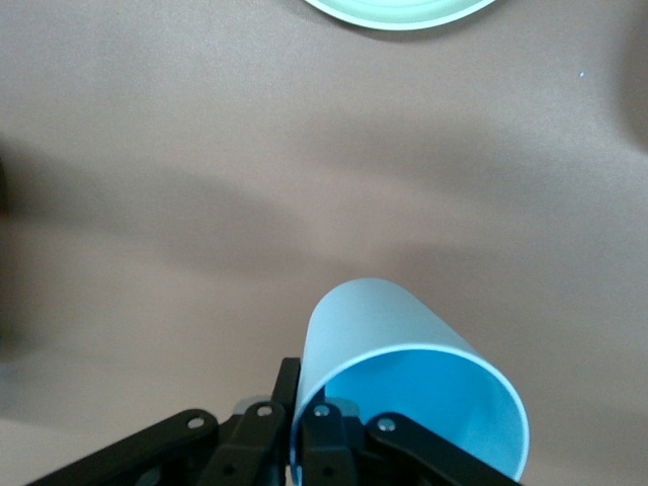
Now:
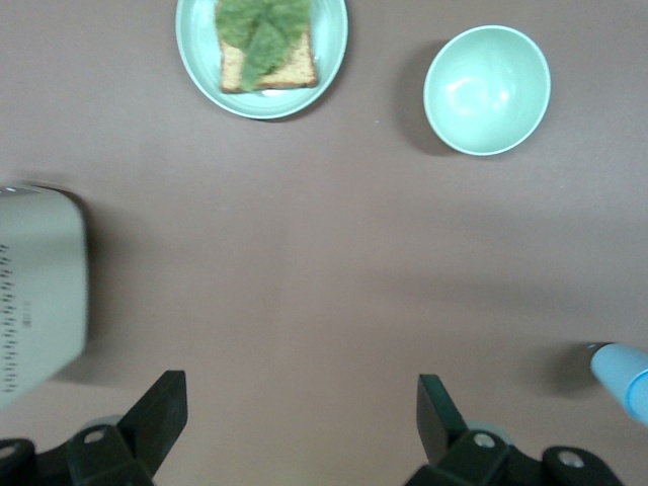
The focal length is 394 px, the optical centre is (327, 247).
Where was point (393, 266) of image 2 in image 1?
[521, 326]
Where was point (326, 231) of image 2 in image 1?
[428, 256]
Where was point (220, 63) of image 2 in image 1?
out of view
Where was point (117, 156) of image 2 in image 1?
[53, 54]
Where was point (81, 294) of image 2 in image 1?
out of view
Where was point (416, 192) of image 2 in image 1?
[602, 217]
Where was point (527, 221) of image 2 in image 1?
out of view
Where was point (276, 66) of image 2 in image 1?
out of view
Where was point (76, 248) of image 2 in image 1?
out of view
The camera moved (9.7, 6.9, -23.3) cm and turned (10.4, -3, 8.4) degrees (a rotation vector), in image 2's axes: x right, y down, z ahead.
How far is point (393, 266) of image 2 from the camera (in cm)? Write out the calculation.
Match in image 1: (521, 326)
Lens distortion: small
Without the rotation = (521, 326) rotated by (-10.4, 3, -8.4) degrees = (574, 373)
Parallax in x = 574 − 393 = 181 px
Pixels from centre = 574 − 327 = 247 px
Depth = (focal length × move right − pixels from centre × move ahead) ÷ parallax = (394 × 9.7 − 247 × (-23.3)) ÷ 181 = (3821.8 − (-5755.1)) ÷ 181 = 9576.9 ÷ 181 = 52.9 cm
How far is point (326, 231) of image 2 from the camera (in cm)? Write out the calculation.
Match in image 1: (428, 256)
Lens distortion: small
Without the rotation = (428, 256) rotated by (-10.4, 3, -8.4) degrees = (458, 312)
Parallax in x = 458 − 326 = 132 px
Pixels from centre = 458 − 327 = 131 px
Depth = (focal length × move right − pixels from centre × move ahead) ÷ parallax = (394 × 9.7 − 131 × (-23.3)) ÷ 132 = (3821.8 − (-3052.3)) ÷ 132 = 6874.1 ÷ 132 = 52.1 cm
